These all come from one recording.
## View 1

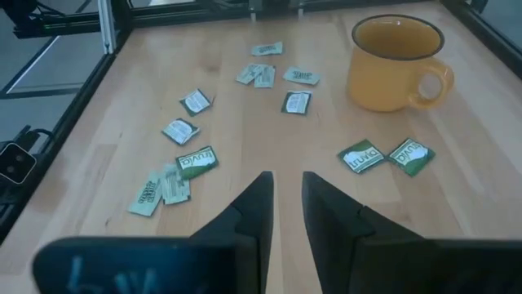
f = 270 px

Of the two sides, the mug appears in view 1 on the right.
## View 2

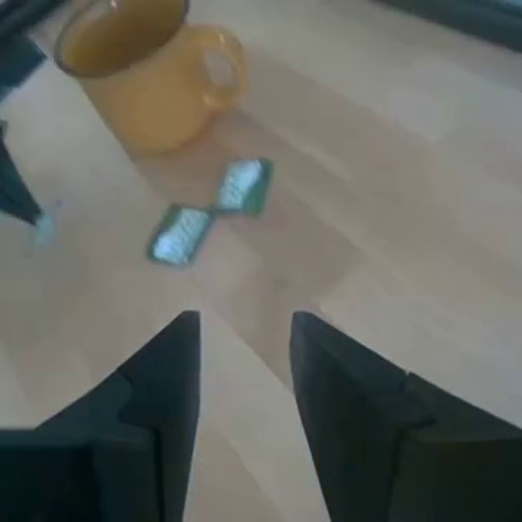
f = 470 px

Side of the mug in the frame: left.
